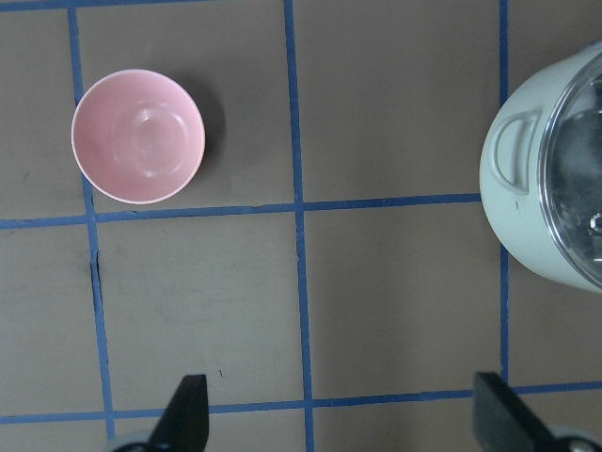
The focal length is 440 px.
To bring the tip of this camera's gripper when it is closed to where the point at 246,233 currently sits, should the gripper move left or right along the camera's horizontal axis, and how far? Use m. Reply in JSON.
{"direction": "left", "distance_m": 0.079}

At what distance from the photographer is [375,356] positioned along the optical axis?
20.47 inches

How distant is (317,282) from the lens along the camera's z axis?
510 millimetres

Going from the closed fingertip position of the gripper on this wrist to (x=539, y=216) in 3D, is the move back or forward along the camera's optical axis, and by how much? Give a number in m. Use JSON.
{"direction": "forward", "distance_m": 0.220}

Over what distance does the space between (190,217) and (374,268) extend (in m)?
0.222

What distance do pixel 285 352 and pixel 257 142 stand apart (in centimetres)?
24.8

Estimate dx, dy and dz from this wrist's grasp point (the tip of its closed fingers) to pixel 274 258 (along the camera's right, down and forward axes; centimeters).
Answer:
(-4.8, -2.0, 34.7)

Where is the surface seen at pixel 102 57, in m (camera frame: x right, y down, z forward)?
(-0.226, -0.186, 0.483)

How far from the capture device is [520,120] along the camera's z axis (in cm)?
39.5

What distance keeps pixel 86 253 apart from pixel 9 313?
116 millimetres

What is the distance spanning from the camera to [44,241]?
19.72 inches

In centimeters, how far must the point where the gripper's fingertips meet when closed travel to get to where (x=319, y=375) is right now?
38.0

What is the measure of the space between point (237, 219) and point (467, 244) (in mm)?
269

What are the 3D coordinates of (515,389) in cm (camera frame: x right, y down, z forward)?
(25.6, 19.9, 52.6)

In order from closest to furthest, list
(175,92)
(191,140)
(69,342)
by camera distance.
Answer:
1. (175,92)
2. (191,140)
3. (69,342)

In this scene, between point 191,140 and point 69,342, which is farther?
point 69,342

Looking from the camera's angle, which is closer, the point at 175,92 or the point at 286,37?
the point at 175,92

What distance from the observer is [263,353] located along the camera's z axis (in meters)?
0.518

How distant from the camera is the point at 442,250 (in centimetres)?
50.9

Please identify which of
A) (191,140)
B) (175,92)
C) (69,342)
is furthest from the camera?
(69,342)

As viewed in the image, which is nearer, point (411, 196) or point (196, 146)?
point (196, 146)

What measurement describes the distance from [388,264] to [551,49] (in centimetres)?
30.5

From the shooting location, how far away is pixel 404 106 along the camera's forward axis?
0.493 meters

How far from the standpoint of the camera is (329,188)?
1.642ft

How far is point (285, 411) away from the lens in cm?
52.5

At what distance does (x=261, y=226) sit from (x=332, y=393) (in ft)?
0.716

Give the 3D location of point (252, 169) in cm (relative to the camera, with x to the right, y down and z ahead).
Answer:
(-6.0, -6.4, 49.7)
